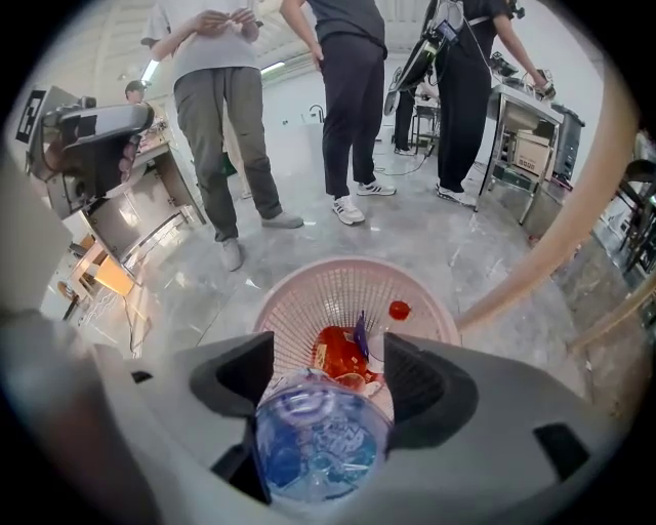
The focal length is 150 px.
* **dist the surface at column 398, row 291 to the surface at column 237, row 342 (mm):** 243
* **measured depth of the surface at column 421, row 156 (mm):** 2056
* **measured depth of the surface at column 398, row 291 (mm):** 243
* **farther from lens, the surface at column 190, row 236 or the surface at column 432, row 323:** surface at column 190, row 236
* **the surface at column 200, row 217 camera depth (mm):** 1125
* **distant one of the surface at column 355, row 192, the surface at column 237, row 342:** surface at column 355, row 192
